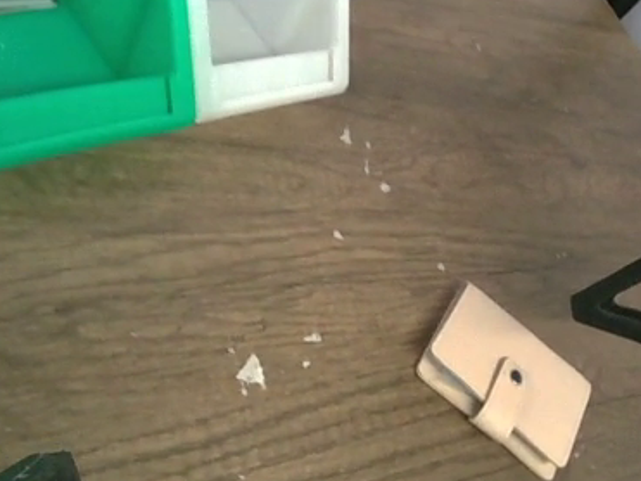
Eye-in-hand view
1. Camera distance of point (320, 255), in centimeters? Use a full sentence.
The distance from the camera to point (320, 255) is 40.4 centimeters.
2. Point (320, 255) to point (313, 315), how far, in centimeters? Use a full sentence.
Point (313, 315) lies at a distance from point (320, 255) of about 4.2 centimeters.
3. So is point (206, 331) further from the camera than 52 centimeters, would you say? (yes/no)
No.
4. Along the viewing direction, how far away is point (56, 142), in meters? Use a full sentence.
From the viewpoint of this photo, point (56, 142) is 0.327 meters away.
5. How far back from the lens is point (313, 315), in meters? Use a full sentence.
Looking through the camera, point (313, 315) is about 0.377 meters away.
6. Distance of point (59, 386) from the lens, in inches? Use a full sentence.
From where the picture was taken, point (59, 386) is about 11.8 inches away.
